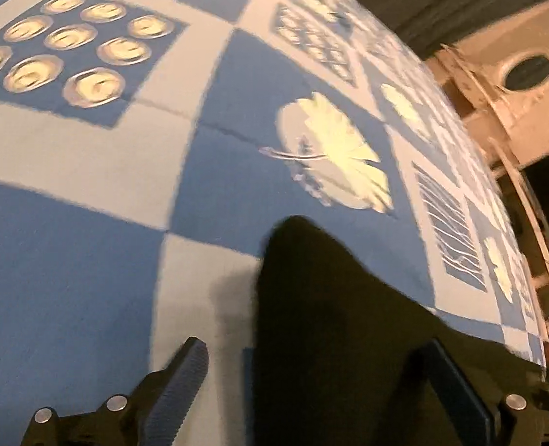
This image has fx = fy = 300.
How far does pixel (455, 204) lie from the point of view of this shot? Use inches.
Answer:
16.0 inches
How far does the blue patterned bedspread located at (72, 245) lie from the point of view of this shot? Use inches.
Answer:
3.9 inches
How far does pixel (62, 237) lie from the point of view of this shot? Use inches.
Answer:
3.9 inches
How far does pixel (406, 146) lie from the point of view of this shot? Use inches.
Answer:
14.8 inches
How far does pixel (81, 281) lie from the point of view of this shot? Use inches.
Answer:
3.8 inches
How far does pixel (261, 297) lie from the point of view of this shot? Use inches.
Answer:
5.1 inches
